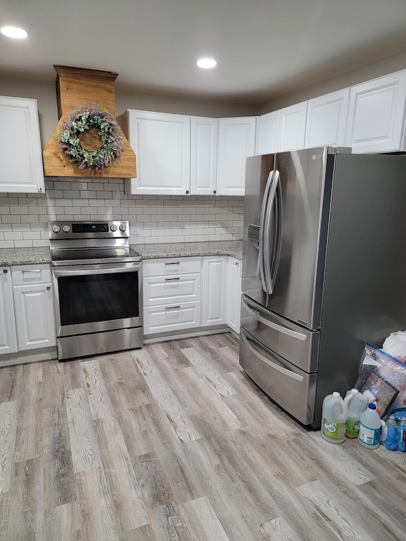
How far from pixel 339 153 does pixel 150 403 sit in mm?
2060

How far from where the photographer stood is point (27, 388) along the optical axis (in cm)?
279

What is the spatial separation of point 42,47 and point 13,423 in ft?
8.34

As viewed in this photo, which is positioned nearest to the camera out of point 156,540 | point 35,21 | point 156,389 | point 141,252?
point 156,540

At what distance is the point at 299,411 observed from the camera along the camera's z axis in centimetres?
234

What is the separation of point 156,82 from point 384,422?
127 inches

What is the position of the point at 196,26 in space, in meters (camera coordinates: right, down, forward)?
(-0.04, -1.44, 2.14)

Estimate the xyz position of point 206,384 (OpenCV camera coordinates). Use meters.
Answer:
(0.03, 0.91, 2.89)

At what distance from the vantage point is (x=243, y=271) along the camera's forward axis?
2.88 m

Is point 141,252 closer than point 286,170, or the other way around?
point 286,170

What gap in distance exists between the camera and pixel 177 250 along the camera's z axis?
3.65 meters

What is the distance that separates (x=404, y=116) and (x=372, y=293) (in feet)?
3.49

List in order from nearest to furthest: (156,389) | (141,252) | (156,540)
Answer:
(156,540) → (156,389) → (141,252)

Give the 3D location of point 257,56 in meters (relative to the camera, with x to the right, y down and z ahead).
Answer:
(0.39, -1.53, 2.60)

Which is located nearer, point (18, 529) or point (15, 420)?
point (18, 529)

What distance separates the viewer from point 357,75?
2.85m

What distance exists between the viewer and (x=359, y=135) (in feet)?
7.87

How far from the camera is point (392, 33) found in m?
2.19

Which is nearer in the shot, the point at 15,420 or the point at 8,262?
the point at 15,420

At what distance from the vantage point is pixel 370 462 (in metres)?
2.06

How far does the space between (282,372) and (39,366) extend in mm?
2093

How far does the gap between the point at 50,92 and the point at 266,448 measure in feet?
11.3

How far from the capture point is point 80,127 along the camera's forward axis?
2994 millimetres
